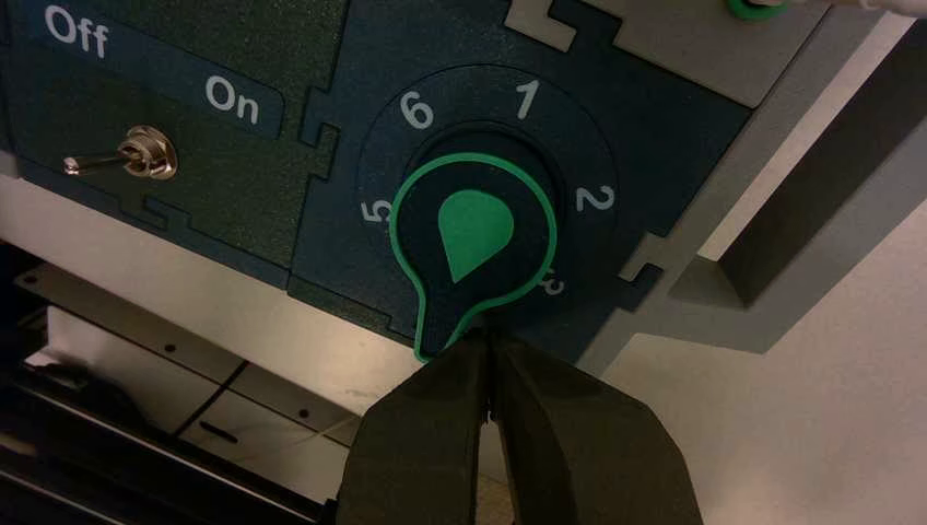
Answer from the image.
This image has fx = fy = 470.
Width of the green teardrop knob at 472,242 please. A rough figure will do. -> 40 mm
